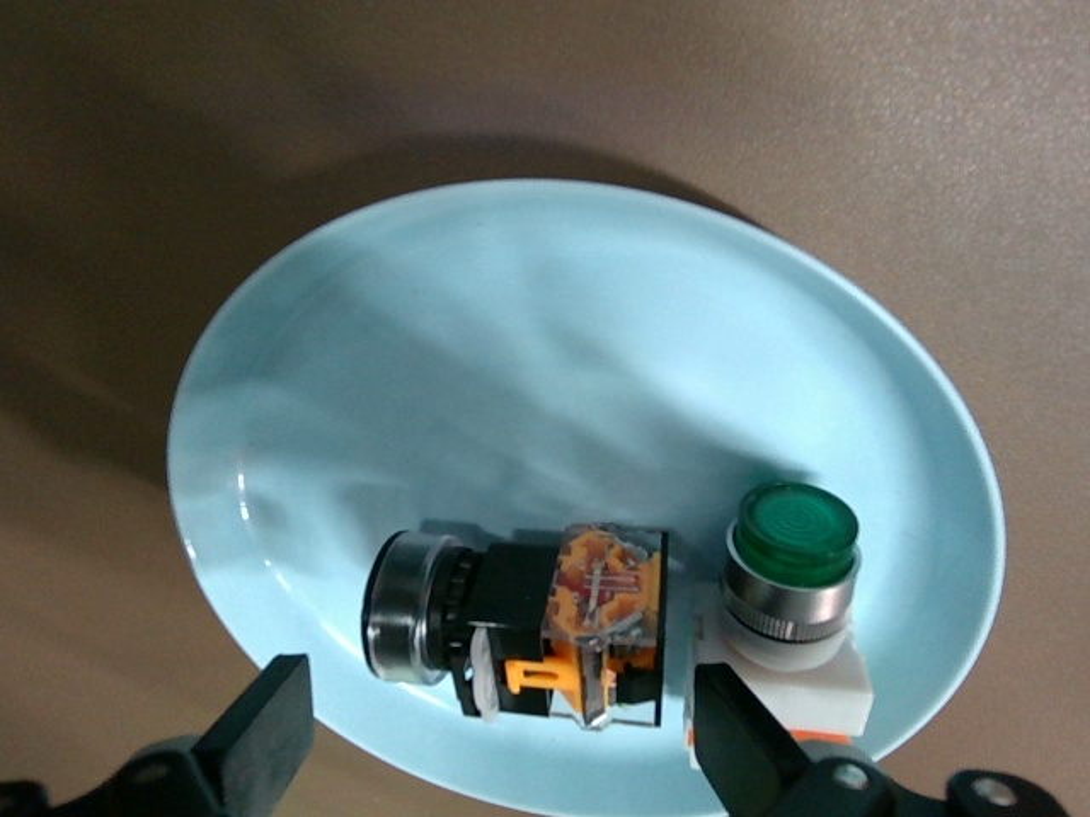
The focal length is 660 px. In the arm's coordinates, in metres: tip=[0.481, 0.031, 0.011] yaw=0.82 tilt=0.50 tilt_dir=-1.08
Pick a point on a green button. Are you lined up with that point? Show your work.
Green button: pixel (796, 531)
Where the gripper would land: (523, 609)
Error right in the image ≈ 0.060 m
Error up in the image ≈ 0.050 m
Image right, in the arm's axes = (cos(yaw), sin(yaw)) = (cos(0.82), sin(0.82)) = (0.682, 0.731)
Image up, in the arm's axes = (-sin(yaw), cos(yaw)) = (-0.731, 0.682)
Move = error right × image right + error up × image up = 0.060 × (0.682, 0.731) + 0.050 × (-0.731, 0.682) = (0.004, 0.078) m
Goal = tip + move = (0.481, 0.031) + (0.004, 0.078) = (0.485, 0.109) m
Length of the move = √(0.004² + 0.078²) = 0.078 m
Lined up (within 0.02 m)? 0.078 ≥ 0.02, so no
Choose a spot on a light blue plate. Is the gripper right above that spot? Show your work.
Light blue plate: pixel (498, 356)
Where the gripper would land: (523, 609)
Error right in the image ≈ -0.002 m
Error up in the image ≈ 0.077 m
Image right, in the arm's axes = (cos(yaw), sin(yaw)) = (cos(0.82), sin(0.82)) = (0.682, 0.731)
Image up, in the arm's axes = (-sin(yaw), cos(yaw)) = (-0.731, 0.682)
Move = error right × image right + error up × image up = -0.002 × (0.682, 0.731) + 0.077 × (-0.731, 0.682) = (-0.058, 0.051) m
Goal = tip + move = (0.481, 0.031) + (-0.058, 0.051) = (0.423, 0.082) m
Length of the move = √((-0.058)² + 0.051²) = 0.077 m
Lined up (within 0.02 m)? 0.077 ≥ 0.02, so no
